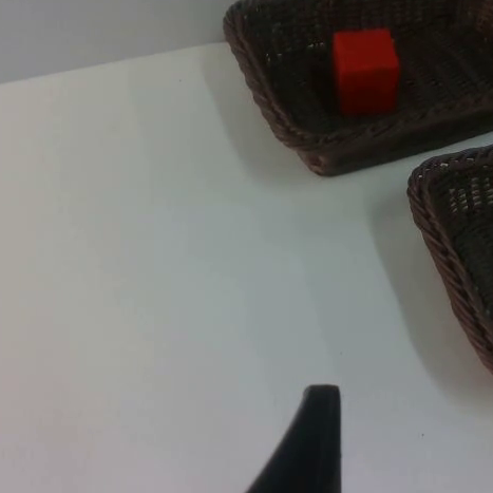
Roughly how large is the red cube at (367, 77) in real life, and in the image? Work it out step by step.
Physical span ≈ 6.9 cm
Endpoints: (364, 31), (370, 114)
Span in pixels = √((370 − 364)² + (114 − 31)²) = 83 px
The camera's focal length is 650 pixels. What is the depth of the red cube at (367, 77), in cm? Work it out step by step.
Depth = focal length × physical span / span in pixels = 650 × 6.9 / 83 = 54.0 cm
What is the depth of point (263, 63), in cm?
58.9
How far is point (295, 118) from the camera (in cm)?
57.0
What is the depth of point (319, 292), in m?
0.492
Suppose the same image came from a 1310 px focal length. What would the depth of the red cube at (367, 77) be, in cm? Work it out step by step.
Depth = focal length × physical span / span in pixels = 1310 × 6.9 / 83 = 108.9 cm
